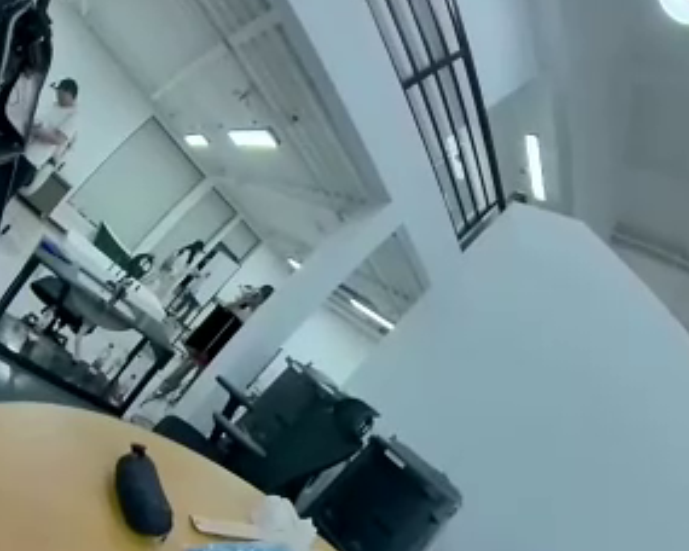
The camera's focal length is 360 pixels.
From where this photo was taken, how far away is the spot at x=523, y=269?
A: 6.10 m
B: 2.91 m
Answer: B
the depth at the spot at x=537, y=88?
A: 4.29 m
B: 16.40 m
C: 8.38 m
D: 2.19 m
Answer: A
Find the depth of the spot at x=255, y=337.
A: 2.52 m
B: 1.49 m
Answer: A
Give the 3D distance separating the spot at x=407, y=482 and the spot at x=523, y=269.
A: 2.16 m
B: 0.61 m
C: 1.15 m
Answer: A
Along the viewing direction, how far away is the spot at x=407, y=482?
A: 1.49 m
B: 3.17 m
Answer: A
